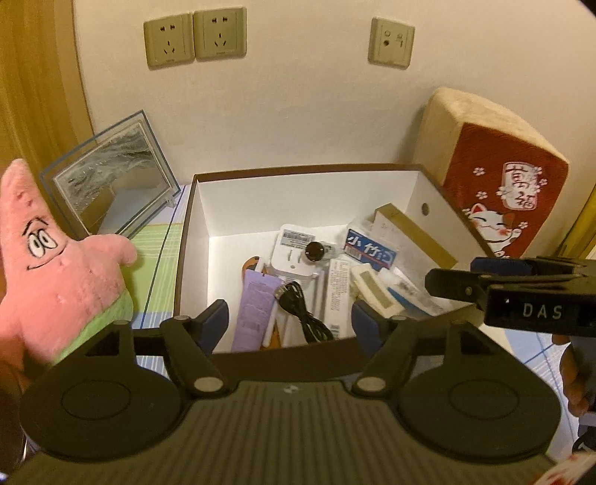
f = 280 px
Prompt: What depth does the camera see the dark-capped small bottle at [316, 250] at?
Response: roughly 327 millimeters

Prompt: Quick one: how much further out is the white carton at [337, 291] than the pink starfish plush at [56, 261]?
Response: roughly 115 millimeters

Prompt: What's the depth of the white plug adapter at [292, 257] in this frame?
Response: roughly 355 millimeters

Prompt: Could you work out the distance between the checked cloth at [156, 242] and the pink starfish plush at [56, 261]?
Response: roughly 213 millimeters

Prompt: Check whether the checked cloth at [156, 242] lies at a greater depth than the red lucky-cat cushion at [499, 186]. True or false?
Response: true

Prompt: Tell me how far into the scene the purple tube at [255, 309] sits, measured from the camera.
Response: roughly 300 millimeters

